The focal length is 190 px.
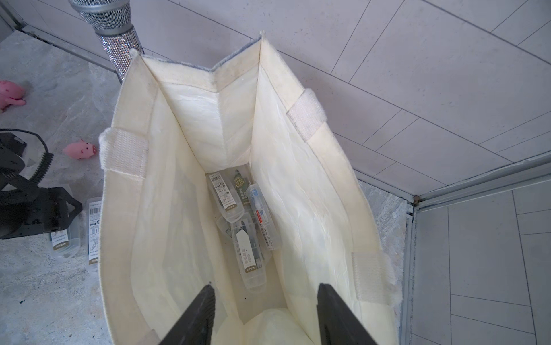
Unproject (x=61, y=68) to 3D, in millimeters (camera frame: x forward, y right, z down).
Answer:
(491, -524, -272)

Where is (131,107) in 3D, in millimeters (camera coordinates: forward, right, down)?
(182, -128, -67)

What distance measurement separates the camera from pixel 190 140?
322 mm

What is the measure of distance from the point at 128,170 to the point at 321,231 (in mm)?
216

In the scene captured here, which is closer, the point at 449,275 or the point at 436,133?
the point at 436,133

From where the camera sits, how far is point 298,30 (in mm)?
310

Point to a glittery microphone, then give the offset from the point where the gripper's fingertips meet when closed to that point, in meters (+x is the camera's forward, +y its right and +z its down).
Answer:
(119, 38), offset (0.111, -0.158, -0.194)

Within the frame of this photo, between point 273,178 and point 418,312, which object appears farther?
point 418,312

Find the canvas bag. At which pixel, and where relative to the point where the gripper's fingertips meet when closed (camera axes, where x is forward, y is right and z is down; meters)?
(313, 185), offset (0.136, 0.055, -0.047)

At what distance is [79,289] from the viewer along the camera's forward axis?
35.0 cm

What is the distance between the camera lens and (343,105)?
15.70 inches

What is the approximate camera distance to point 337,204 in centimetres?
20.7

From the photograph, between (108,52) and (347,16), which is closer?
(108,52)

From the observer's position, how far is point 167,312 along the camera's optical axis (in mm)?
187

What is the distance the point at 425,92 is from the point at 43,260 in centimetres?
73.6

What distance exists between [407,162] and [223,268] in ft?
1.571

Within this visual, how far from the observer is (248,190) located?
420 millimetres

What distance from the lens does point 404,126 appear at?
0.390 m

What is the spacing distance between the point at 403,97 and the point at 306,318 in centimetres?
38.5
